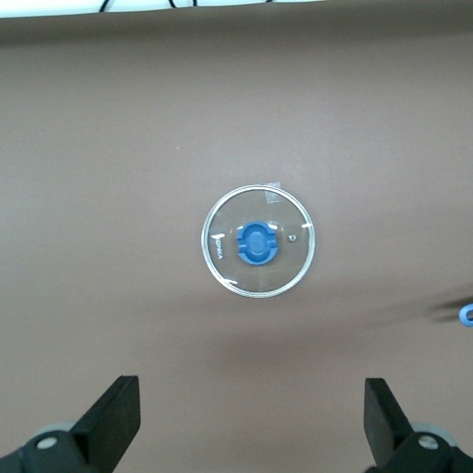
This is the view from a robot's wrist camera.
Along the tool's pointing axis, how far past the tip is the blue knob in m?
Answer: approximately 0.375 metres
